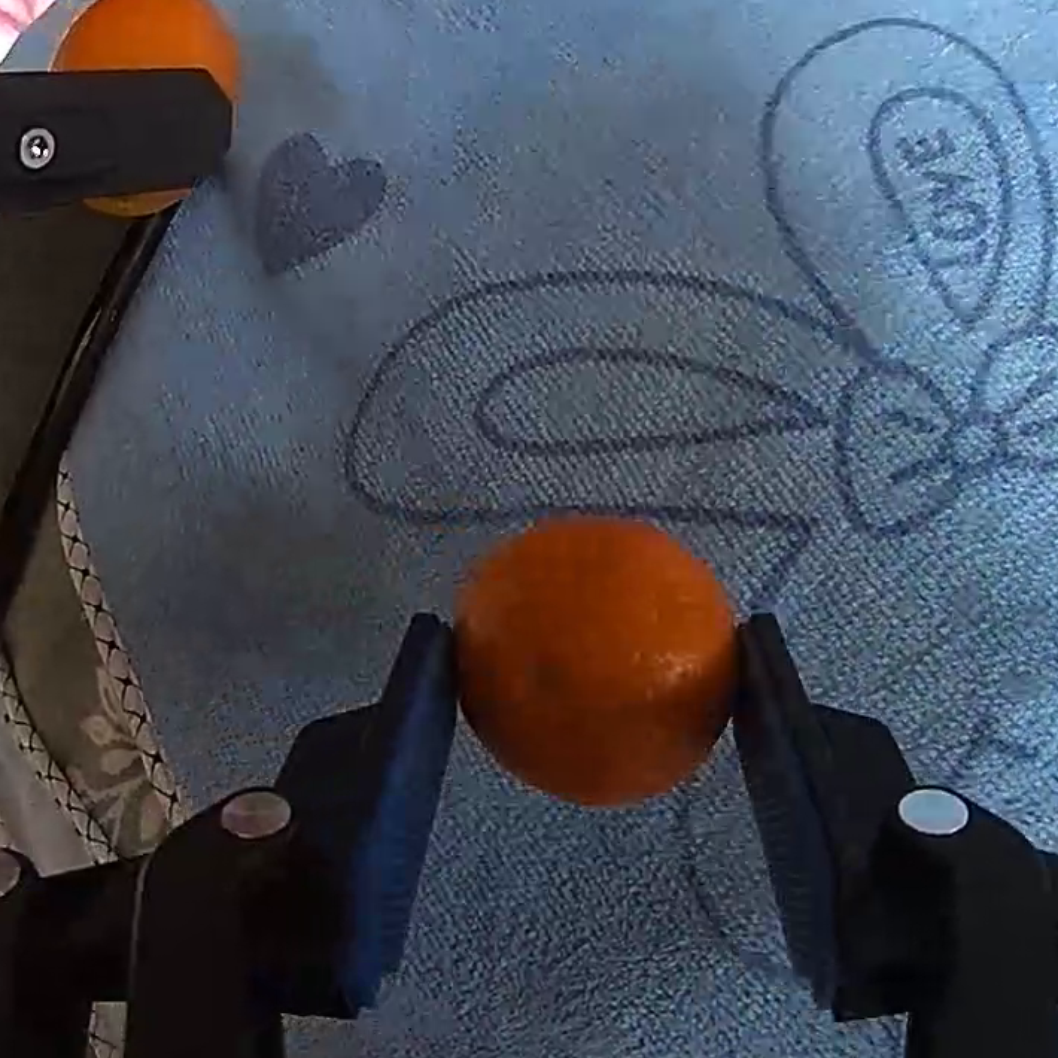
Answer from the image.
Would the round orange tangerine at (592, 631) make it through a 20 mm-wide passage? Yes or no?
No
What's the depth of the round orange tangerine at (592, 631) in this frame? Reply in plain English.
The round orange tangerine at (592, 631) has a depth from the camera of 4.0 in.
